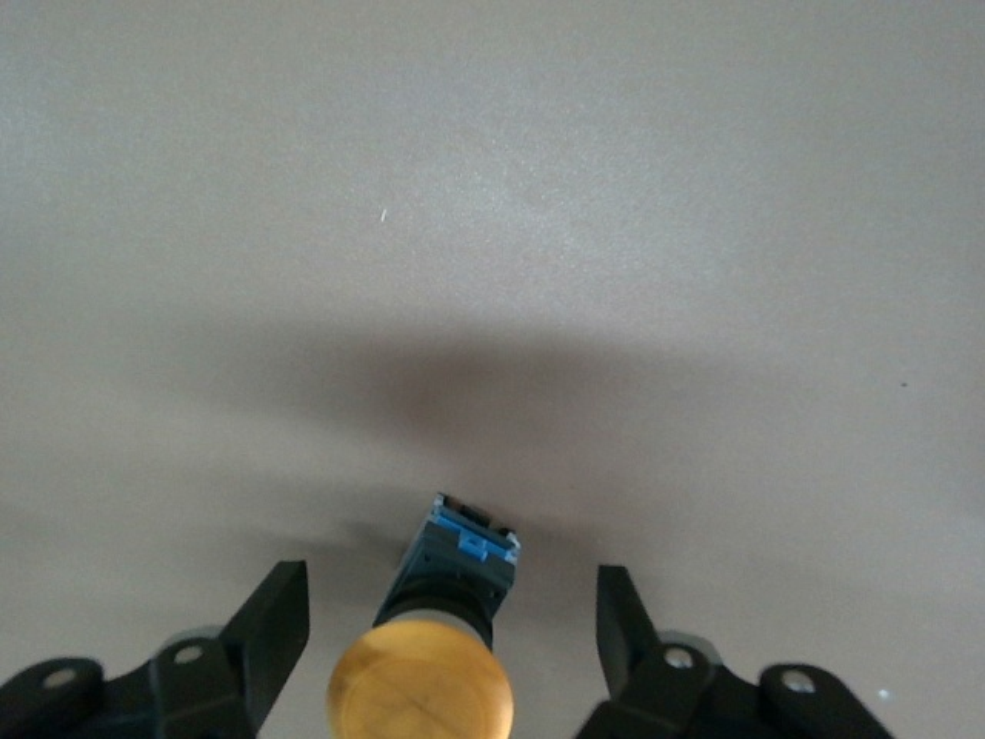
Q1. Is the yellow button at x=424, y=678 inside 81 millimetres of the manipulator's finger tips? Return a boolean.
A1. True

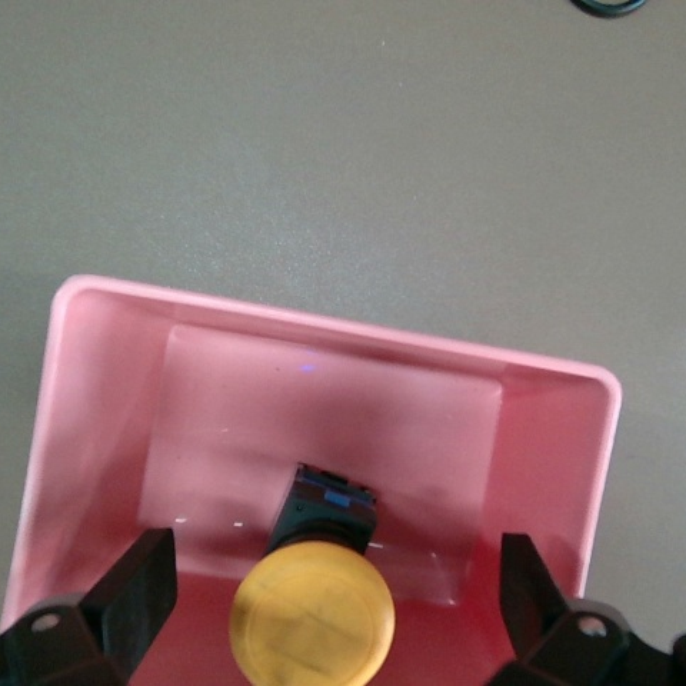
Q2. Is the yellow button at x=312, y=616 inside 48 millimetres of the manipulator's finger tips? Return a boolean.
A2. True

